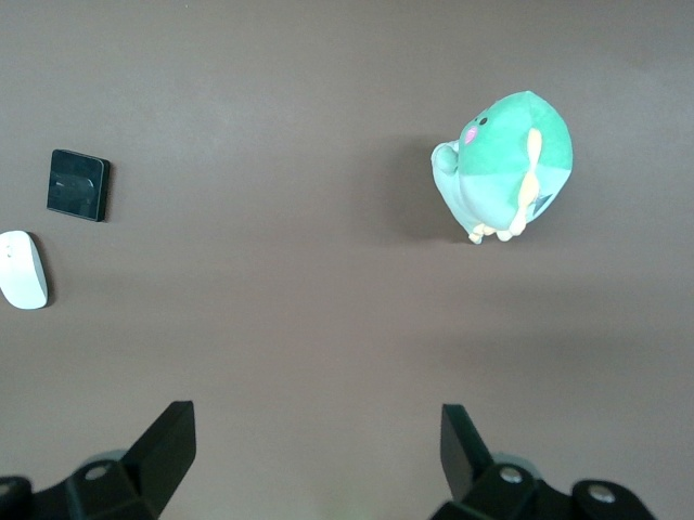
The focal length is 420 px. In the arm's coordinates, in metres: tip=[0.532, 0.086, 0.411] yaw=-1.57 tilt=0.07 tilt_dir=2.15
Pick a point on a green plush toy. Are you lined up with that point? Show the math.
Green plush toy: pixel (502, 173)
Going straight down, the gripper lands at: (356, 259)
Offset right in the picture ~ 0.136 m
Offset up in the picture ~ 0.103 m
Picture right, in the arm's axes = (cos(yaw), sin(yaw)) = (cos(-1.57), sin(-1.57)) = (0.001, -1.000)
Picture up, in the arm's axes = (-sin(yaw), cos(yaw)) = (1.000, 0.001)
Move = offset right * picture right + offset up * picture up = 0.136 * (0.001, -1.000) + 0.103 * (1.000, 0.001) = (0.103, -0.136) m
Goal = tip + move = (0.532, 0.086) + (0.103, -0.136) = (0.635, -0.050) m
Length of the move = sqrt(0.103**2 + (-0.136)**2) = 0.171 m
Lined up (within 0.02 m)? 0.171 >= 0.02, so no
